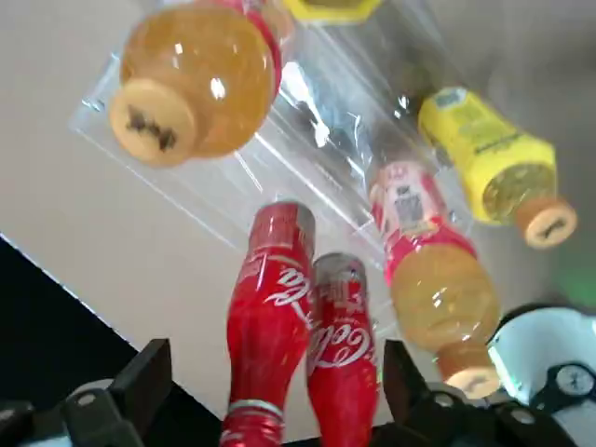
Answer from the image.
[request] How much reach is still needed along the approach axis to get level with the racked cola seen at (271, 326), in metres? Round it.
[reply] Still 0.04m.
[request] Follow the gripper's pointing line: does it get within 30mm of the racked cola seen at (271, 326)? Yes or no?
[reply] yes
